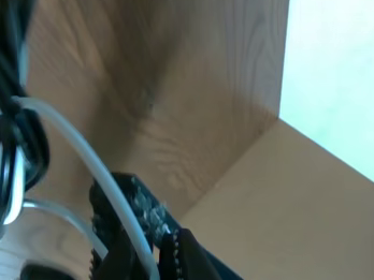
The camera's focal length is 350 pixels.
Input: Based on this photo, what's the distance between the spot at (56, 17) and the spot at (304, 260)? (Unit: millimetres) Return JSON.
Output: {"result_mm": 772}
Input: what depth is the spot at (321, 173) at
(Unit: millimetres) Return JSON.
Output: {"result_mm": 911}
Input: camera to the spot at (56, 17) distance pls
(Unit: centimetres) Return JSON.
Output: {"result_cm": 29.3}
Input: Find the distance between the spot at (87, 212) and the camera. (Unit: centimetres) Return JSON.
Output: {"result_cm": 55.1}
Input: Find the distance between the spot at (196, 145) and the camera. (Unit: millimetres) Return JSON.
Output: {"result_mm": 694}
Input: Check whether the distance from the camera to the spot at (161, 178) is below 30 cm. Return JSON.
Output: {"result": false}
